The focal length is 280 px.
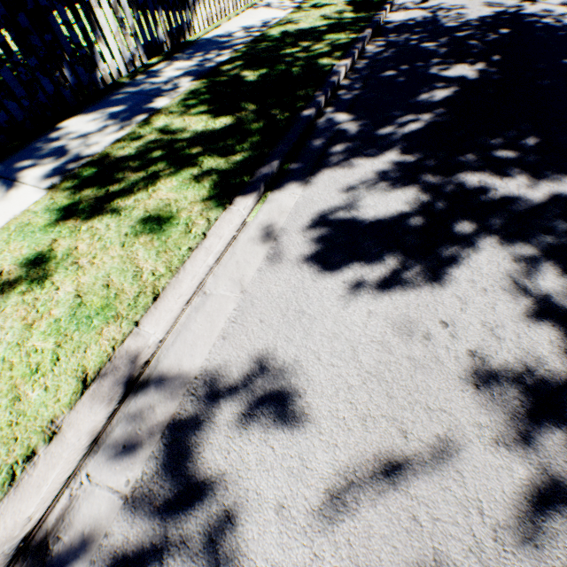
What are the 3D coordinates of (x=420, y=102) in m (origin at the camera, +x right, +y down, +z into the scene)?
(1.86, -2.46, 3.85)

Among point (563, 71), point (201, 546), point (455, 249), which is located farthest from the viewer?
point (563, 71)

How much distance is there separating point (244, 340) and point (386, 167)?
7.84ft

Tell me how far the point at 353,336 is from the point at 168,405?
50.2 inches

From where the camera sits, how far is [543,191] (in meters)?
2.67

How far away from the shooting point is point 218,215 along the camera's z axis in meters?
2.58

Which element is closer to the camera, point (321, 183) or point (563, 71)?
point (321, 183)

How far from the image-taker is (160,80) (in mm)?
4570

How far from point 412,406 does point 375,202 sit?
185cm

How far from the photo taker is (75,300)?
83.5 inches

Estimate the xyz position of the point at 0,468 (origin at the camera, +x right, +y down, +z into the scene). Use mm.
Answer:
(-1509, 985, 1512)

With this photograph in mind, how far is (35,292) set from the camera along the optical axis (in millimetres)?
2186

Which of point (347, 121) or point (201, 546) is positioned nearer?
point (201, 546)

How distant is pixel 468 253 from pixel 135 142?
3783 mm

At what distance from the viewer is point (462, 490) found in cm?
143

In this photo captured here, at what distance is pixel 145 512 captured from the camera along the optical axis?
4.79 feet

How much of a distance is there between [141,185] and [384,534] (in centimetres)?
334

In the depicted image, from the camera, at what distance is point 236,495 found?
1478 millimetres

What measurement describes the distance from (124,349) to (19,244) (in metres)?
1.63

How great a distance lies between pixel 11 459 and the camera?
60.4 inches

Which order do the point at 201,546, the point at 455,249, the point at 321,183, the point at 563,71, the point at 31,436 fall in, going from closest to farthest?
the point at 201,546, the point at 31,436, the point at 455,249, the point at 321,183, the point at 563,71

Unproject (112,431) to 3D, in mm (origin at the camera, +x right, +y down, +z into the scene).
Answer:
(-1025, 887, 1695)

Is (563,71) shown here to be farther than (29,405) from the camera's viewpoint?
Yes
